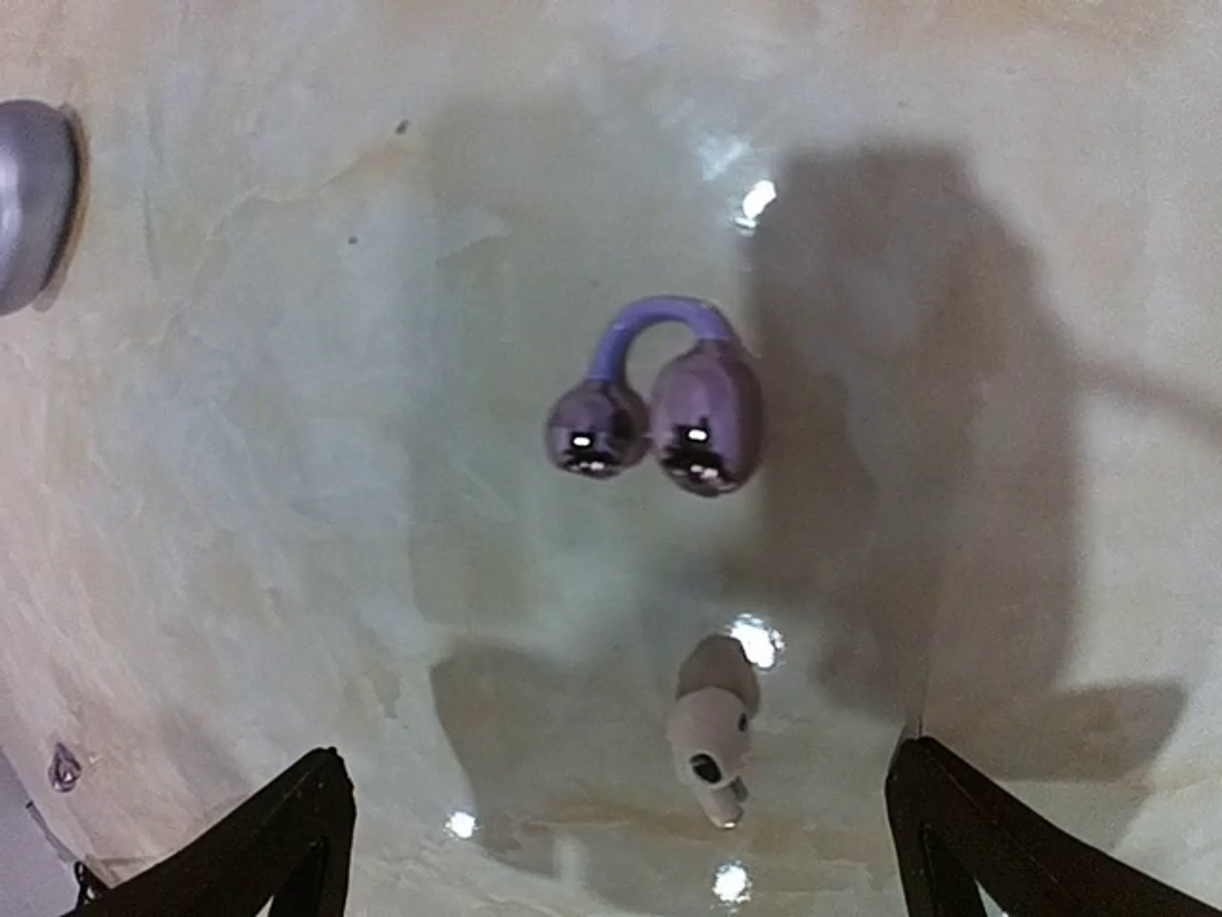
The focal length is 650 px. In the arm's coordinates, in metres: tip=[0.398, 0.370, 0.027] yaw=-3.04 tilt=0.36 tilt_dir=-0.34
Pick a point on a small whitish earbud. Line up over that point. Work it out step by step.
Small whitish earbud: at (715, 707)
Spot straight below the gripper: (651, 727)
Error right in the image ≈ 0.012 m
Error up in the image ≈ 0.011 m
Image right, in the arm's axes = (cos(yaw), sin(yaw)) = (cos(-3.04), sin(-3.04)) = (-0.995, -0.101)
Image up, in the arm's axes = (-sin(yaw), cos(yaw)) = (0.101, -0.995)
Move = error right × image right + error up × image up = 0.012 × (-0.995, -0.101) + 0.011 × (0.101, -0.995) = (-0.011, -0.012) m
Goal = tip + move = (0.398, 0.370) + (-0.011, -0.012) = (0.387, 0.358) m
Length of the move = √((-0.011)² + (-0.012)²) = 0.016 m
Already lined up (within 0.02 m)? 0.016 < 0.02, so yes
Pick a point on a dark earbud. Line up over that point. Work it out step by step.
Dark earbud: at (701, 421)
Spot straight below the gripper: (651, 727)
Error right in the image ≈ 0.011 m
Error up in the image ≈ 0.059 m
Image right, in the arm's axes = (cos(yaw), sin(yaw)) = (cos(-3.04), sin(-3.04)) = (-0.995, -0.101)
Image up, in the arm's axes = (-sin(yaw), cos(yaw)) = (0.101, -0.995)
Move = error right × image right + error up × image up = 0.011 × (-0.995, -0.101) + 0.059 × (0.101, -0.995) = (-0.005, -0.060) m
Goal = tip + move = (0.398, 0.370) + (-0.005, -0.060) = (0.393, 0.310) m
Length of the move = √((-0.005)² + (-0.060)²) = 0.060 m
Already lined up (within 0.02 m)? 0.060 ≥ 0.02, so no
